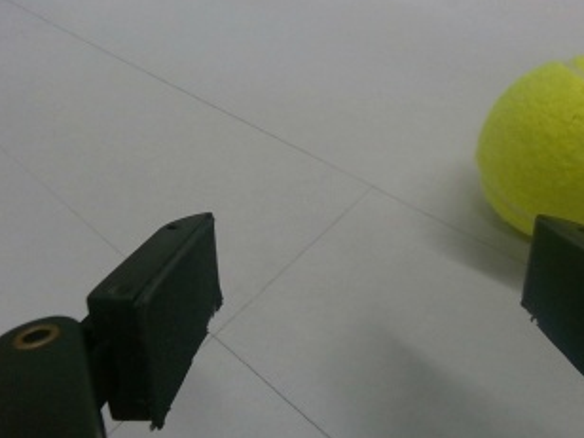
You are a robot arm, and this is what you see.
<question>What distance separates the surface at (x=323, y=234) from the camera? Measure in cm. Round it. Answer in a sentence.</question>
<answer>The surface at (x=323, y=234) lies at roughly 17cm from the camera.</answer>
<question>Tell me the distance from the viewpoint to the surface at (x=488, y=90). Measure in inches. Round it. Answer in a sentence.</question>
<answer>The depth of the surface at (x=488, y=90) is 9in.</answer>
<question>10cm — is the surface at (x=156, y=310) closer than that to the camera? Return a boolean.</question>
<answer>True</answer>
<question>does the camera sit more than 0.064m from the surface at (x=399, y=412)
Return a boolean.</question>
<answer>True</answer>
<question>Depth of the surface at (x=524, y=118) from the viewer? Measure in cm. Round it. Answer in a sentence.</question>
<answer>The range from the camera to the surface at (x=524, y=118) is 13cm.</answer>
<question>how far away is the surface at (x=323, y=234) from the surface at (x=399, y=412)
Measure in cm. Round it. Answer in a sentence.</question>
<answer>The distance of the surface at (x=399, y=412) from the surface at (x=323, y=234) is about 7cm.</answer>
